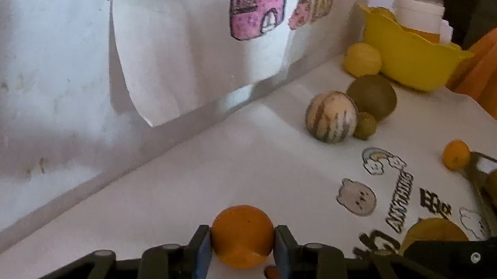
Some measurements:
Suppose a robot drags the yellow bowl at column 420, row 64 a little to the right. Relative to the image, is that toward the centre or away from the centre?
Answer:
away from the centre
With columns numbered from the right edge, is the column shift that would bring the lemon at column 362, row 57 to the centre positive or negative?
Answer:
positive
In a 1x2 grid whose cells are indexed by increasing x, which cell contains the lemon, column 1 or column 0?
Answer:
column 1
Suppose the image is rotated 180 degrees. Which of the lemon or the striped melon would end up nearer the bottom edge?
Answer:
the lemon
